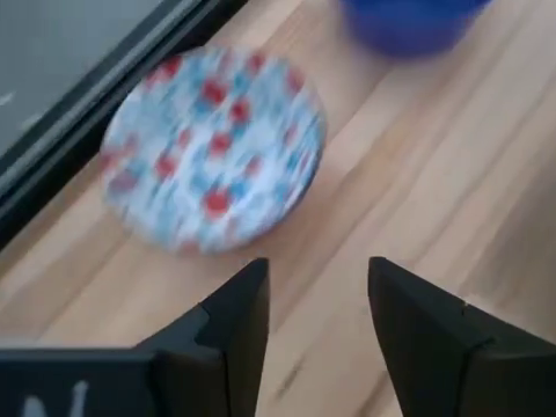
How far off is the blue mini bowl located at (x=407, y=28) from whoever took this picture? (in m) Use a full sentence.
From the lens, the blue mini bowl located at (x=407, y=28) is about 0.230 meters away.
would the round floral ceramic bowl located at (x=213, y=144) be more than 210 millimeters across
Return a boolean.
false
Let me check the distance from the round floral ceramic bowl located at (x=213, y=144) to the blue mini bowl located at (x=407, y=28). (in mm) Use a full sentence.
In the real scene, the round floral ceramic bowl located at (x=213, y=144) and the blue mini bowl located at (x=407, y=28) are separated by 141 millimeters, point to point.
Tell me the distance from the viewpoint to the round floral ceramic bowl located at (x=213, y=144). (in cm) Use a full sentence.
From the viewpoint of this photo, the round floral ceramic bowl located at (x=213, y=144) is 24.7 centimeters away.
